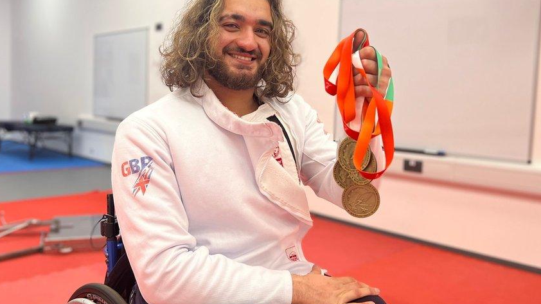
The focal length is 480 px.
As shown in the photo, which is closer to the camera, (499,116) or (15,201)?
(499,116)

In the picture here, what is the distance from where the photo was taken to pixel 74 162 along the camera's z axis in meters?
7.91

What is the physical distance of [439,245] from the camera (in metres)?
3.88

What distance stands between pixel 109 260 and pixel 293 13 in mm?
3888

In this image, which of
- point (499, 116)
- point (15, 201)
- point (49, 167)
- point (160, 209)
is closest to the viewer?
point (160, 209)

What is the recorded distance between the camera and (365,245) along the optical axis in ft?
12.8

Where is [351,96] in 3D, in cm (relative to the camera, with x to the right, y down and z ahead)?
(23, -15, 134)

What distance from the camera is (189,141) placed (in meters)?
1.29

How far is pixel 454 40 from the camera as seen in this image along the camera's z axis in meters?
3.69

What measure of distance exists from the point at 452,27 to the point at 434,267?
182 centimetres

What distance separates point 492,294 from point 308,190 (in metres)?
2.15

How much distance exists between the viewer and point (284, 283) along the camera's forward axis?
119 cm

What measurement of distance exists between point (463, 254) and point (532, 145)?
3.18 ft

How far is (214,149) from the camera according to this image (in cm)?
131

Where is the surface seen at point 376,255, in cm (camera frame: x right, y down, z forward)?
(81, 79, 366)

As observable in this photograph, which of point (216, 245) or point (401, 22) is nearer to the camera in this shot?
point (216, 245)

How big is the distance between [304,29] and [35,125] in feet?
17.8

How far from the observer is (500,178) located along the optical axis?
11.3 ft

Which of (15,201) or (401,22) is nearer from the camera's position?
(401,22)

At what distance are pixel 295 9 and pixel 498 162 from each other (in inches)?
96.2

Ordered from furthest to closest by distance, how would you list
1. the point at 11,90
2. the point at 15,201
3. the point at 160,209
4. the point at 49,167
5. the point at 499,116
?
the point at 11,90
the point at 49,167
the point at 15,201
the point at 499,116
the point at 160,209

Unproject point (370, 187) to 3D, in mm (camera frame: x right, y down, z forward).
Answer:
(306, 110, 1470)

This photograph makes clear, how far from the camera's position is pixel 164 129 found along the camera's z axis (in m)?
1.27
